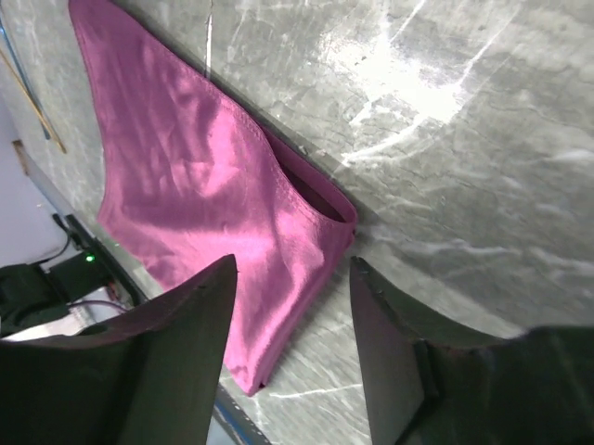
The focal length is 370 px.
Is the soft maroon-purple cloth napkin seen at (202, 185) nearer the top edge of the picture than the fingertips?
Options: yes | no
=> yes
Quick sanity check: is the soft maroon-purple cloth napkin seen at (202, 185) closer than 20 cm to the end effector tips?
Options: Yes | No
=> Yes
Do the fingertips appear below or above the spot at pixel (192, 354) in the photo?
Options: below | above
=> above
